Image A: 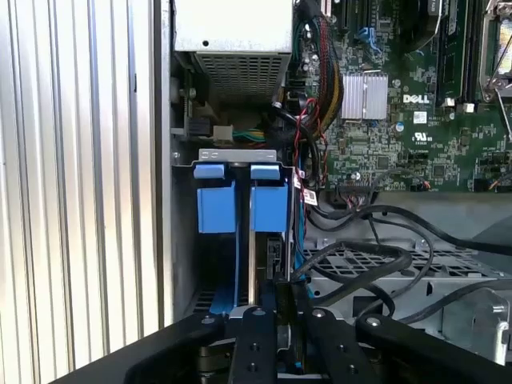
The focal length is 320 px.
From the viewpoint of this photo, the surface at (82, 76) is 32.2 cm away.
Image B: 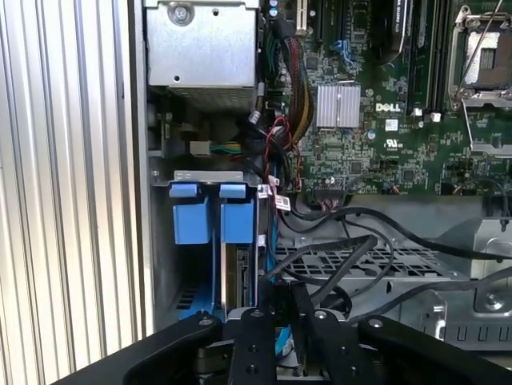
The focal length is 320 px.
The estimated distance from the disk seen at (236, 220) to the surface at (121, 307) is 25.5 cm.
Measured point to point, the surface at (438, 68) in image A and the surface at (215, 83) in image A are 22.8 cm apart.
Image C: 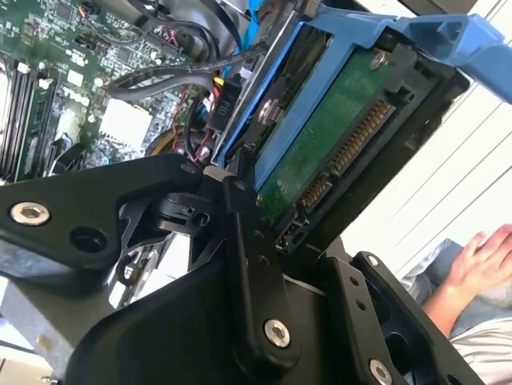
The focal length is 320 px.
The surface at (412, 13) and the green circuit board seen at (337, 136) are 10.6 cm apart.
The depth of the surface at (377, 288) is 10.9 cm.
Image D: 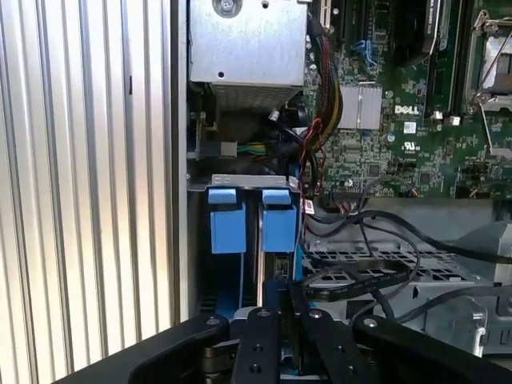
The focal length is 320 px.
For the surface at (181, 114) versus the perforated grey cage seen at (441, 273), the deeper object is the perforated grey cage seen at (441, 273).
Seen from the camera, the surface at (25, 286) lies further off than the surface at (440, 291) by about 6.9 cm.
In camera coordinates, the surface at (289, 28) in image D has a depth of 16.8 cm.
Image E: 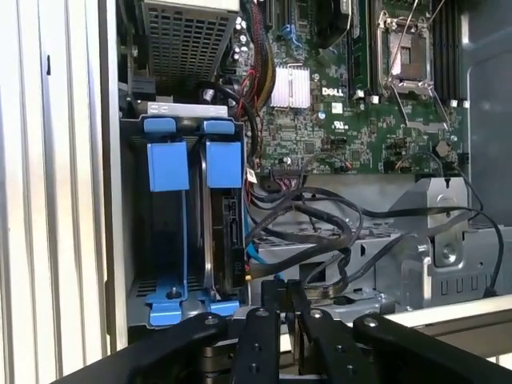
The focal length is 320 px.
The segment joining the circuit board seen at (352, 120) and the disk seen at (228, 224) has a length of 23.9 cm.
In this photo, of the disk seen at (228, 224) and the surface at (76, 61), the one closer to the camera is the disk seen at (228, 224).
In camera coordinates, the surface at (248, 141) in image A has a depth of 25.2 cm.
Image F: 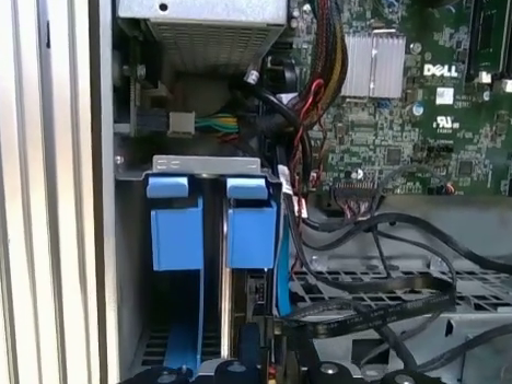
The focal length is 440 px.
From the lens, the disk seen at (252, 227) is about 18.3 cm away.
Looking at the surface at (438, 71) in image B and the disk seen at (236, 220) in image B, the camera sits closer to the disk seen at (236, 220) in image B.
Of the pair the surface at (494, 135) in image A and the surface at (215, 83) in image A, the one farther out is the surface at (494, 135) in image A.
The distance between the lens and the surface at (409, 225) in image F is 35.0 cm.
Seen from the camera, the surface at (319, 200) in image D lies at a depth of 34.0 cm.
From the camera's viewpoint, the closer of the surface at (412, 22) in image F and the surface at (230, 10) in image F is the surface at (230, 10) in image F.
